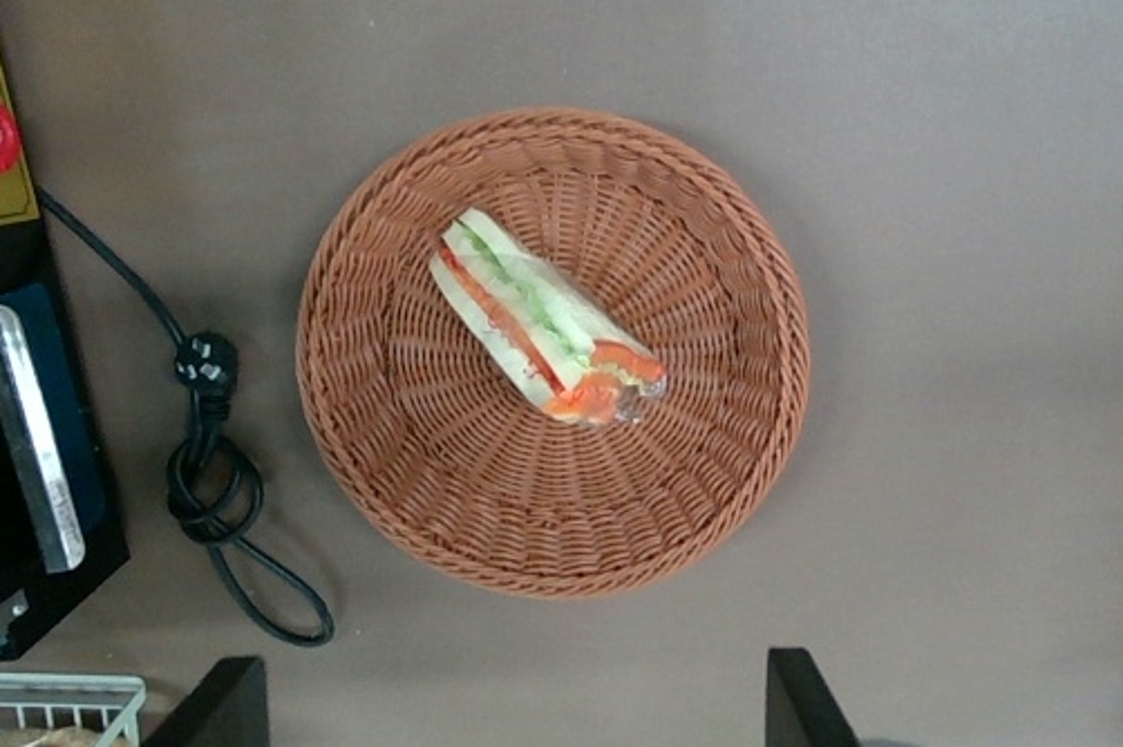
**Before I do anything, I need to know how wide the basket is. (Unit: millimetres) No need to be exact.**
293 mm

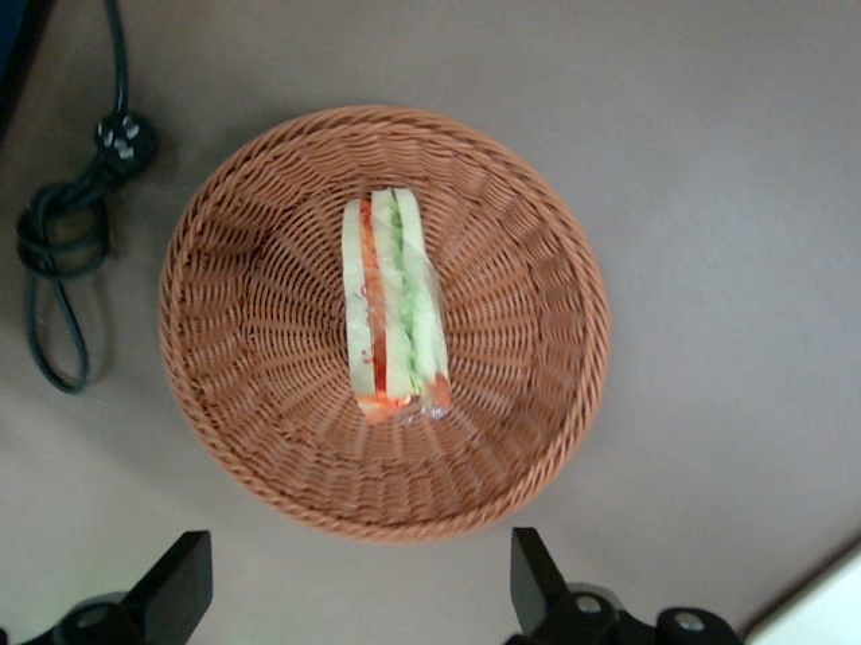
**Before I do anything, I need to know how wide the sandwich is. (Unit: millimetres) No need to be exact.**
52 mm

